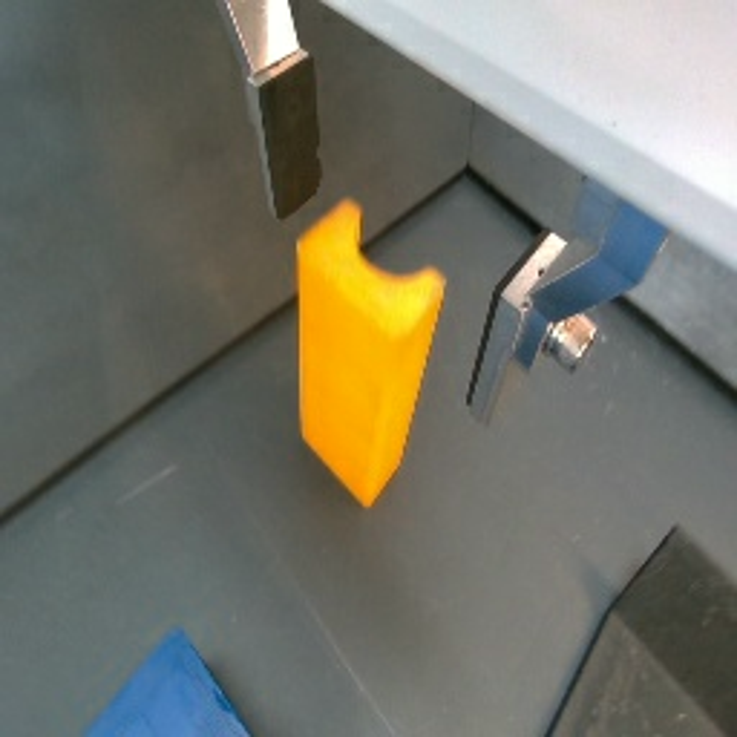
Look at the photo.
Relative to the camera, point <122, 225> sits at a depth of 8.6 in.
Between point <433, 672> and point <643, 660>, the distance is 3.7 in.
Point <511, 315> lies at a distance from point <729, 585> of about 6.1 in.
Measured from the camera, the closer of point <433, 672> and point <511, 315> is point <511, 315>.
Between point <122, 225> and point <329, 689>, the distance is 7.4 in.
Point <427, 652> sits 7.7 in from the camera.
In camera coordinates, point <729, 585> has a depth of 7.2 in.
Point <329, 689> has a depth from the camera of 7.3 in.
